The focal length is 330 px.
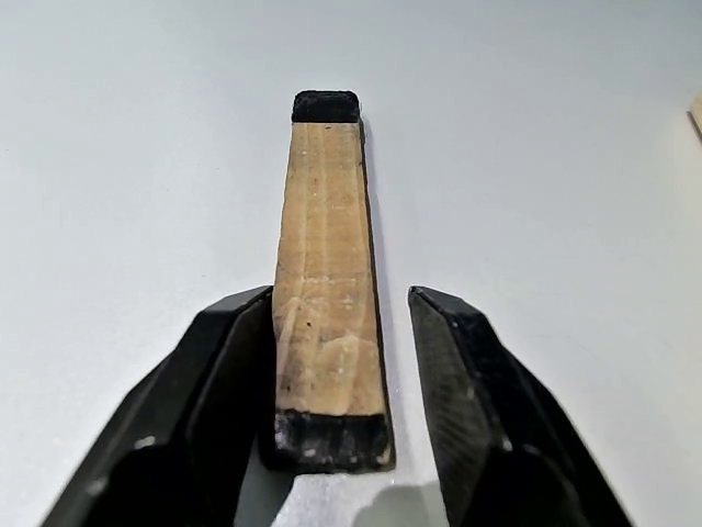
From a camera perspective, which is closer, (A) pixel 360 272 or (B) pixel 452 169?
(A) pixel 360 272

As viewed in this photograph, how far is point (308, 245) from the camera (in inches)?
3.94

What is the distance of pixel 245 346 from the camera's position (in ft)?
0.241

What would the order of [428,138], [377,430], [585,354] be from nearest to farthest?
1. [377,430]
2. [585,354]
3. [428,138]

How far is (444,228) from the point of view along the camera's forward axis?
0.123 m

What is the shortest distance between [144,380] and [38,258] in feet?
0.280

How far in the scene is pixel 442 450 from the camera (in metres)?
0.070

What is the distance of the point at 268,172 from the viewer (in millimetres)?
132

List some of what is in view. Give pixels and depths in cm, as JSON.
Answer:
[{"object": "loose crossbar", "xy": [326, 219], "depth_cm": 10.5}]

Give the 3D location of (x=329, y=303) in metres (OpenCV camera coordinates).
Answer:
(-0.006, 0.006, 0.089)

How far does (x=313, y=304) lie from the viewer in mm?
89

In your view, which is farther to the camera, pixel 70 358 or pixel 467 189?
pixel 467 189

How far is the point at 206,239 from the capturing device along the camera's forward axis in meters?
0.116

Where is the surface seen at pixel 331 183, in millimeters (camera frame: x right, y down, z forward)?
(-7, -33, 114)

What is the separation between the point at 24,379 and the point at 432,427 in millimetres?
110

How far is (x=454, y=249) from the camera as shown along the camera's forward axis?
0.388ft

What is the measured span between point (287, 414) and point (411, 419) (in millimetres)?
36

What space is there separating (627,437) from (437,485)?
5.4 centimetres
